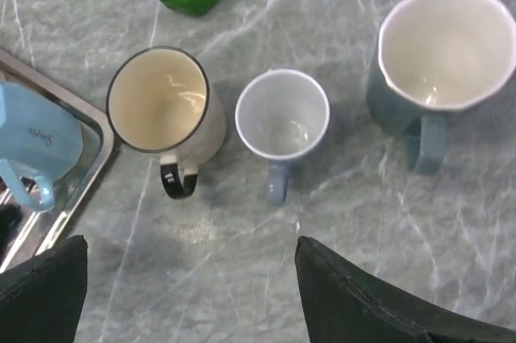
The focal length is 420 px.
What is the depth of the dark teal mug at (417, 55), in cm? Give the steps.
Real size: about 7.8 cm
Opposite edges: (381, 26), (478, 103)
Size in pixels = sqrt((478 - 381)^2 + (103 - 26)^2) = 124 px
Distance from the camera = focal length * real size / size in pixels = 420 * 7.8 / 124 = 26.4 cm
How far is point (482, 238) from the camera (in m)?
0.341
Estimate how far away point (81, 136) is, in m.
0.440
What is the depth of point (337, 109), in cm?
38.5
